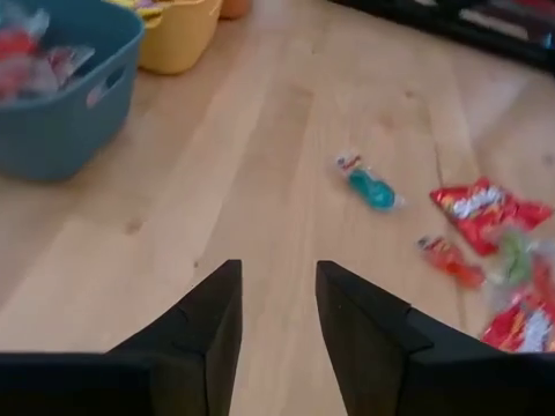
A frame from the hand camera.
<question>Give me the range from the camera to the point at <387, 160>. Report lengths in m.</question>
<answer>0.377 metres</answer>
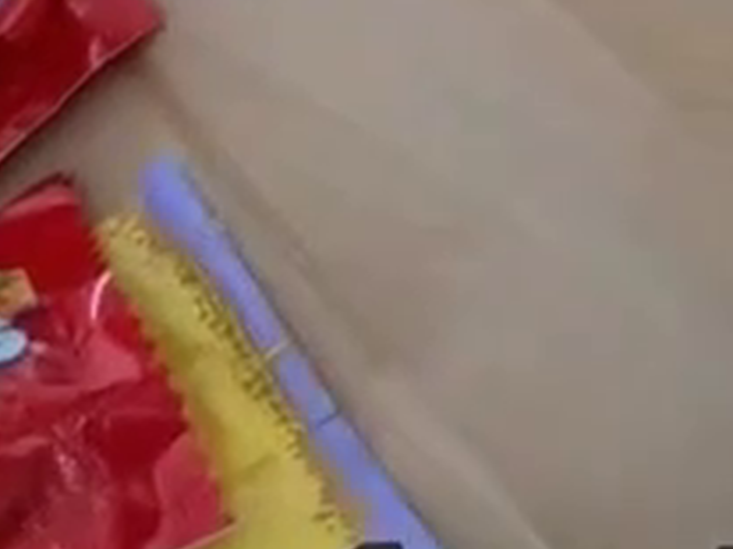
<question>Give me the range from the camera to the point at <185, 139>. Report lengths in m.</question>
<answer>0.168 metres</answer>
